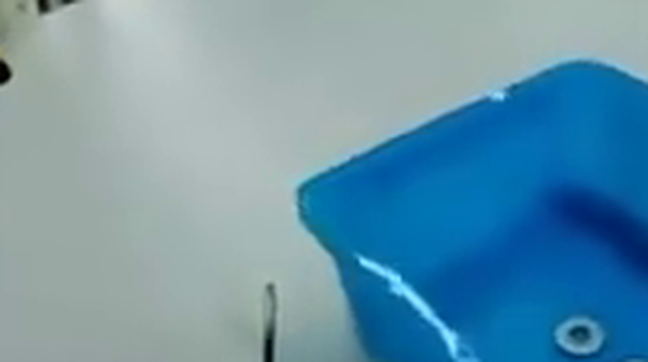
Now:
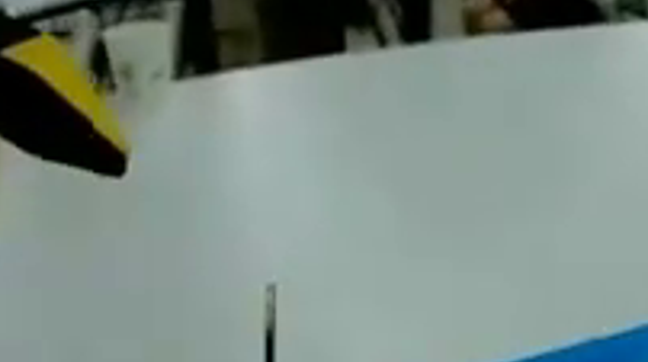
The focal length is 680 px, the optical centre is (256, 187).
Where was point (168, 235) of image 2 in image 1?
[51, 145]
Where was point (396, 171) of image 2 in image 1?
[275, 24]
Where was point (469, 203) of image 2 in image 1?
[357, 32]
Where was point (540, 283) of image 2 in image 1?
[447, 83]
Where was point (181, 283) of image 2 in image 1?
[67, 183]
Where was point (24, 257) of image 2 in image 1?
out of view
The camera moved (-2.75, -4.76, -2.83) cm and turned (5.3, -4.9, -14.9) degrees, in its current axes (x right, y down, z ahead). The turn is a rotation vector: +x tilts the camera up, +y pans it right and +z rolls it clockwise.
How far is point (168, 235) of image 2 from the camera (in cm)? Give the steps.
Match in image 1: (51, 145)
Lens distortion: too large to triangulate
Depth ≈ 44.5 cm
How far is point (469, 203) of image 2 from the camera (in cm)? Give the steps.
Match in image 1: (357, 32)
Lens distortion: too large to triangulate
Depth ≈ 45.3 cm
